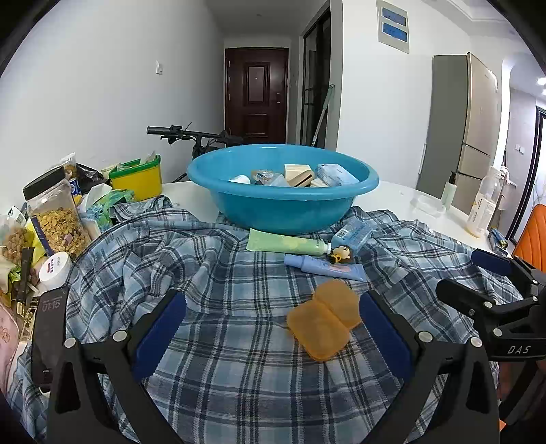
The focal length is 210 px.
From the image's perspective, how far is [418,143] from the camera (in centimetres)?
148.6

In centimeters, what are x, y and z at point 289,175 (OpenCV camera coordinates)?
(3.8, -12.1, 44.3)

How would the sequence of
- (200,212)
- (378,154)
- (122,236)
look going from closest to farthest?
(122,236) → (200,212) → (378,154)

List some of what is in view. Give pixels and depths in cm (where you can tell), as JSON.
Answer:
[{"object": "rumpled plaid shirt", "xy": [239, 342], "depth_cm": 18.1}, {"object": "blue basin", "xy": [280, 205]}, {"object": "orange soap case", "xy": [322, 323], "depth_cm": 18.6}, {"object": "small figurine", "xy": [341, 253], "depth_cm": 27.4}, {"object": "green tube", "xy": [287, 243], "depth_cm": 29.5}, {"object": "blue tube", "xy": [324, 268], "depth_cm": 25.7}]

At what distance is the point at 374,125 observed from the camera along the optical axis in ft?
4.687

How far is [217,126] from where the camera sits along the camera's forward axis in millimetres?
3095

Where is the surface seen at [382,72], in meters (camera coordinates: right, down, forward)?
(0.891, -1.278, 1.150)

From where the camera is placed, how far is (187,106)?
1.569m

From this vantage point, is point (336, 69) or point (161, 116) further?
point (336, 69)

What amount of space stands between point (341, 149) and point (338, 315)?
1.637 meters

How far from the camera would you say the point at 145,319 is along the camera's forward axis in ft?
0.233

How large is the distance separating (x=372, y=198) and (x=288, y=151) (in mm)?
246

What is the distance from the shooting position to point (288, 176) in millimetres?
444

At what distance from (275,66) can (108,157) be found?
3.914 m

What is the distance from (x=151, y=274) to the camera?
0.218 metres

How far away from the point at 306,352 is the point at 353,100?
1.722 m

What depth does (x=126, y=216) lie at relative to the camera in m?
0.325

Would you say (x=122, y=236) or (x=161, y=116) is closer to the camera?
(x=122, y=236)
